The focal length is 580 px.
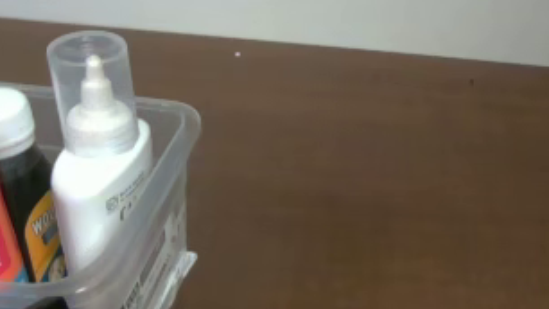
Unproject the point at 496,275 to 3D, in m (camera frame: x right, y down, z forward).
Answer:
(0.133, 0.073, 0.338)

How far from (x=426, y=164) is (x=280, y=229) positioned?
0.132 metres

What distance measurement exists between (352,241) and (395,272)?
0.035m

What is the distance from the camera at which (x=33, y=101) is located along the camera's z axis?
1.037ft

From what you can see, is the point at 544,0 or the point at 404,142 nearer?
the point at 404,142

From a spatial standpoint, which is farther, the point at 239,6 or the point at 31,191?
the point at 239,6

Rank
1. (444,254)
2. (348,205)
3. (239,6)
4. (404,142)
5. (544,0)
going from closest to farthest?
(444,254) < (348,205) < (404,142) < (544,0) < (239,6)

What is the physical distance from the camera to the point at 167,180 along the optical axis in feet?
0.841

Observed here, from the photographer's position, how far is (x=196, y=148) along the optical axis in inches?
17.69

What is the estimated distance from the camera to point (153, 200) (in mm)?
245

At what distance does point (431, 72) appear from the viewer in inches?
22.45

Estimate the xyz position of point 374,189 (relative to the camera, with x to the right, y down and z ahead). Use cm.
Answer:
(7.1, 2.4, 40.9)

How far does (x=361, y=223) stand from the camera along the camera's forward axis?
0.377 meters

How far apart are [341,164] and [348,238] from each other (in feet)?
0.268

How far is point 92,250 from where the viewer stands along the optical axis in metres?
0.261

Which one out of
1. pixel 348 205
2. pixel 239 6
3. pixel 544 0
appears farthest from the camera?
pixel 239 6

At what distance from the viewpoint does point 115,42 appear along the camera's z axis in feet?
0.813

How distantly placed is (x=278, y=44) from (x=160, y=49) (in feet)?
0.393

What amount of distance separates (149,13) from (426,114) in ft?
1.044

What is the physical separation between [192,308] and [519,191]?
0.242 metres

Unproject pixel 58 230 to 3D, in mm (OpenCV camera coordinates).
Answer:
(-96, 34, 282)

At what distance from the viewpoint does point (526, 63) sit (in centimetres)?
58.9

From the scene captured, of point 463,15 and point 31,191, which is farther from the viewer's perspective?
point 463,15
